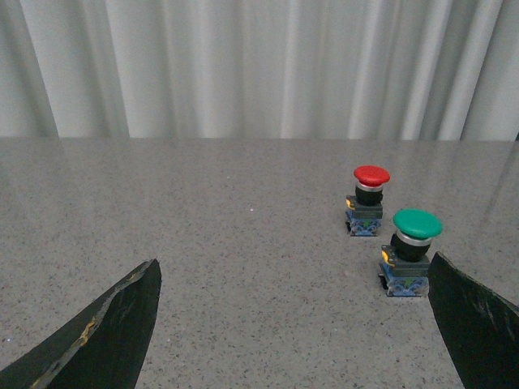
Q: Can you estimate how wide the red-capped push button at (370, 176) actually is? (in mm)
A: around 36 mm
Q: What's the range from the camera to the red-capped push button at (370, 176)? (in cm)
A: around 33.7 cm
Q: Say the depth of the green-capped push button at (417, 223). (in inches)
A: around 10.3 in
